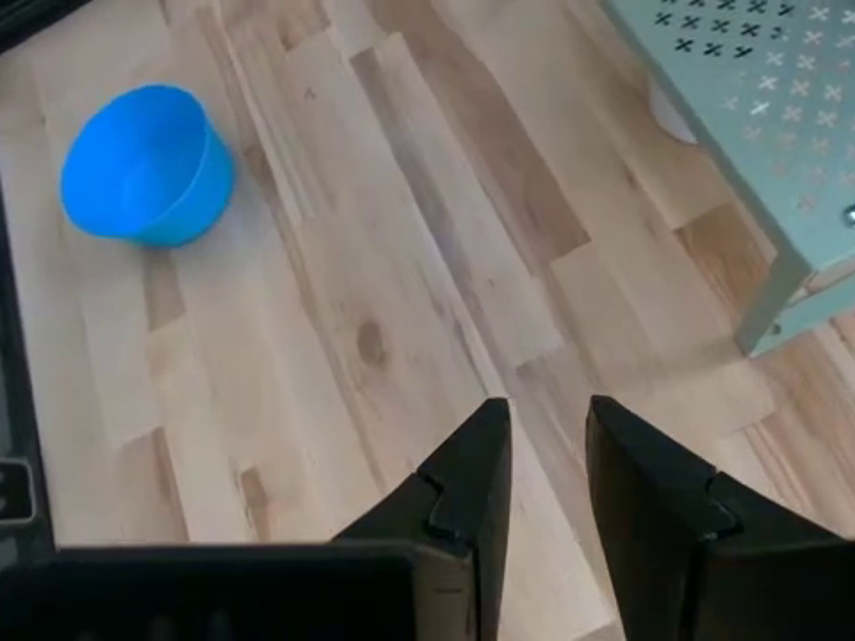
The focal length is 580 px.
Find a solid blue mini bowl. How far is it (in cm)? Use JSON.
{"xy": [150, 168], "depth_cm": 45.0}
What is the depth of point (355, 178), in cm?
41.2
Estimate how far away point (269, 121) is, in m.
0.446
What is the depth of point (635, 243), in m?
0.352
